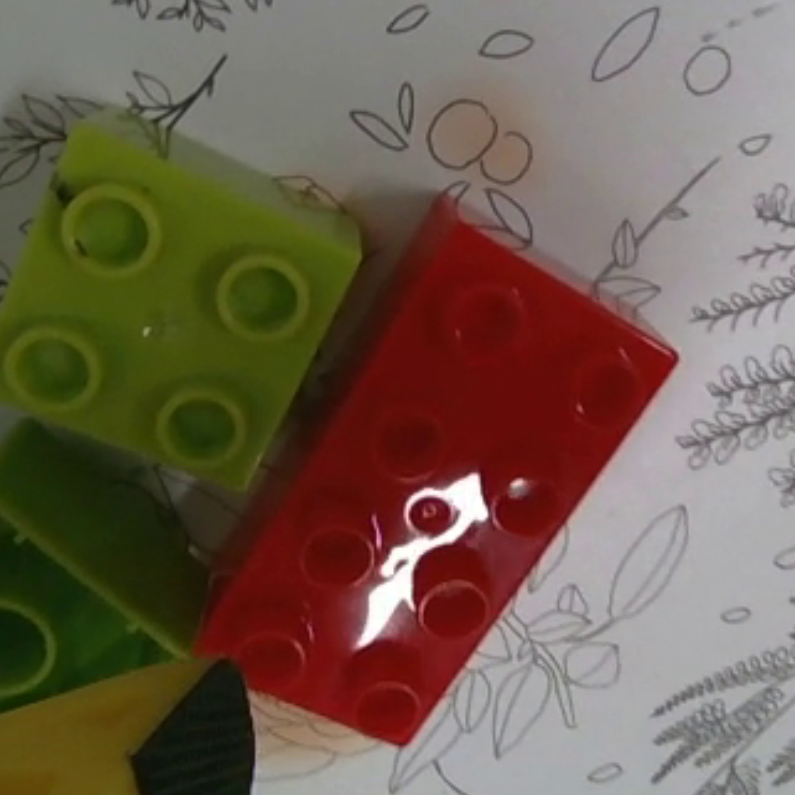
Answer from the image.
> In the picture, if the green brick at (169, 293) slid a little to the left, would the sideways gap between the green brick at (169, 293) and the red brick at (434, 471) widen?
Yes.
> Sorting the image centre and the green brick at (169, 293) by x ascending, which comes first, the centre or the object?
The object.
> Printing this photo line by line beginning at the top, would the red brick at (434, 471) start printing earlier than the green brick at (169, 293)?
No.
